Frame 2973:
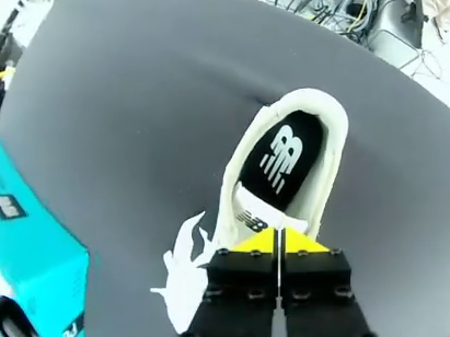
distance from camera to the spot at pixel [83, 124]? 271 millimeters.
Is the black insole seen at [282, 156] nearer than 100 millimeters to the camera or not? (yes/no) No.
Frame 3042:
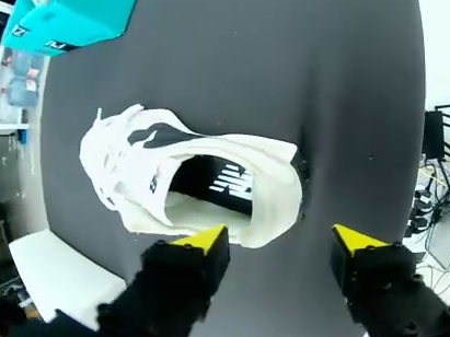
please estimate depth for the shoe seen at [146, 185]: 177 millimeters.
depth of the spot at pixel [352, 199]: 216 millimeters.
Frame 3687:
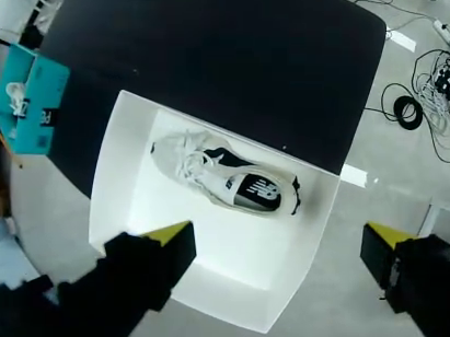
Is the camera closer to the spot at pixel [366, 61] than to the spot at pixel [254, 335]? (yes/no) Yes.
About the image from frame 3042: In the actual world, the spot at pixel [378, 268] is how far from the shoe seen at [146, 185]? 163 millimeters.
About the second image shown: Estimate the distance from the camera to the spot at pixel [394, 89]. 184 millimeters.
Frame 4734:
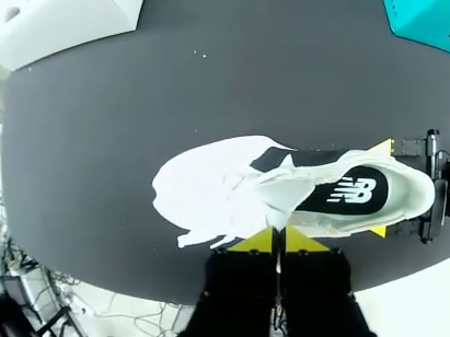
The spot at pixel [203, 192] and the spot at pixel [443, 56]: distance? 473 millimeters.
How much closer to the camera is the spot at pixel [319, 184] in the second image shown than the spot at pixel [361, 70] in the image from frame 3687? 151 millimeters.
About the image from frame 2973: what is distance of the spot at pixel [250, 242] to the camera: 97 millimeters.
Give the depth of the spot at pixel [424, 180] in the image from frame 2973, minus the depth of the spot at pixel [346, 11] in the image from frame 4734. -35 millimeters.
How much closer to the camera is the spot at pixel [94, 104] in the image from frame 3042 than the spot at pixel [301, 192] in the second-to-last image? 104 millimeters.
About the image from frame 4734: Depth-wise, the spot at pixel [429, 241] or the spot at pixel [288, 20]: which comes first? The spot at pixel [429, 241].
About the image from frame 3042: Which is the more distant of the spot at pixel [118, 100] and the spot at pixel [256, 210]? The spot at pixel [118, 100].
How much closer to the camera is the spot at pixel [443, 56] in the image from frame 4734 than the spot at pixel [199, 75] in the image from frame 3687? 225 millimeters.
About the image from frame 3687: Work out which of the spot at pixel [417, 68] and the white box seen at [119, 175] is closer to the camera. The white box seen at [119, 175].
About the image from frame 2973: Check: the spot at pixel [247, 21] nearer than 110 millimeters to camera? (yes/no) No.
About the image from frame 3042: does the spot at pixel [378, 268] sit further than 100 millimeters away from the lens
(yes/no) No.
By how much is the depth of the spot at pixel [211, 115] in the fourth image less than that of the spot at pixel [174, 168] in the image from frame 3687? 130 millimeters.
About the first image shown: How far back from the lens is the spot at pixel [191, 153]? 252 millimeters.
